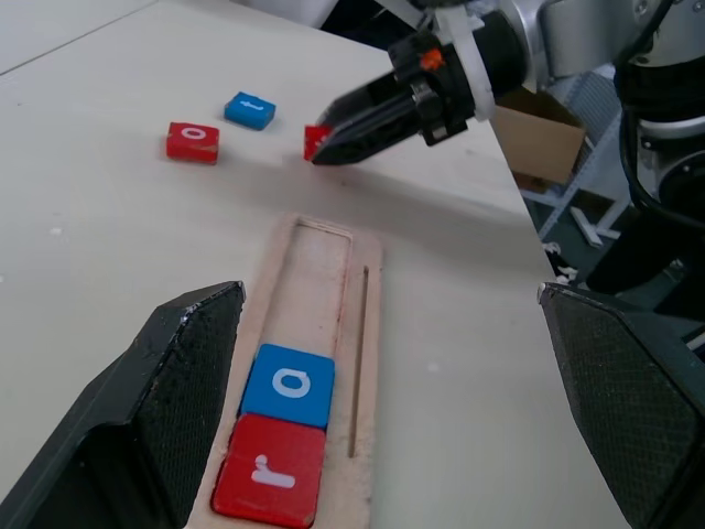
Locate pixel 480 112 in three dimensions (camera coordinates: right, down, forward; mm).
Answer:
(78, -93, 260)

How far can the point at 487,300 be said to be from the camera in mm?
256

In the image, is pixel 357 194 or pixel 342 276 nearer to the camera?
pixel 342 276

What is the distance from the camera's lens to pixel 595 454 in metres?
0.080

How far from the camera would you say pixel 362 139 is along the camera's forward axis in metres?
0.286

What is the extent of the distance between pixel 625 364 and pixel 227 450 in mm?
125

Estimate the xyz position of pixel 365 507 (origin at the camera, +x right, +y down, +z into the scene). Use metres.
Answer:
(0.005, 0.083, 0.149)

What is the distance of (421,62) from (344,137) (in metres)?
0.067

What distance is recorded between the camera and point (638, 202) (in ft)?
0.998

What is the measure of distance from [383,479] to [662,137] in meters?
0.282

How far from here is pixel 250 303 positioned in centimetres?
19.8

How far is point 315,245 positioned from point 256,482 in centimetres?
13.1

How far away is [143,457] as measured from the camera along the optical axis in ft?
0.197

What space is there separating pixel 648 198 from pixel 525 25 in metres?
0.147

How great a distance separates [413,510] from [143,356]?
0.127 meters

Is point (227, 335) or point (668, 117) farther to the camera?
point (668, 117)

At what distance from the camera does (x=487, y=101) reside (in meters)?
0.255

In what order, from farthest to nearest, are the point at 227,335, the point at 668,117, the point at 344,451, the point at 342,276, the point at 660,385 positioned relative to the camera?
the point at 668,117, the point at 342,276, the point at 344,451, the point at 227,335, the point at 660,385

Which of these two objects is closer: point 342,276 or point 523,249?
point 342,276

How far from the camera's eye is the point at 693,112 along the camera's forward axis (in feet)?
0.871

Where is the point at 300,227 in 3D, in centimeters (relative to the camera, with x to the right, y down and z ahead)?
(-3.0, -2.3, 25.1)

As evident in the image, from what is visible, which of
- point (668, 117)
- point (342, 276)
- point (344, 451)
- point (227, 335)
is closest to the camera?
point (227, 335)

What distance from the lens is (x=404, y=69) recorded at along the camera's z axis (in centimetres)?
25.9
